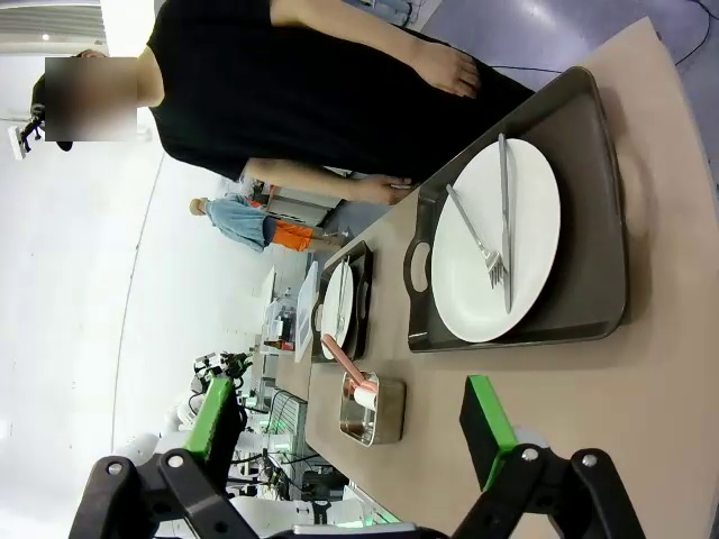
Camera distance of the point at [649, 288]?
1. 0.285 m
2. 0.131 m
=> 1
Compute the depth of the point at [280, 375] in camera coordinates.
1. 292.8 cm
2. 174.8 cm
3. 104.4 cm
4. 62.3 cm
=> 1
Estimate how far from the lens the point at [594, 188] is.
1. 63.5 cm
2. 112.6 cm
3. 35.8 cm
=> 3
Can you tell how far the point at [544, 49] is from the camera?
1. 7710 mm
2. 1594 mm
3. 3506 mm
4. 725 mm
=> 2
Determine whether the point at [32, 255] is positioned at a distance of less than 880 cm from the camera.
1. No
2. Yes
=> 2
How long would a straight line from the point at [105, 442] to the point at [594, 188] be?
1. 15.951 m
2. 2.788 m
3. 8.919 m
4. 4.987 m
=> 4
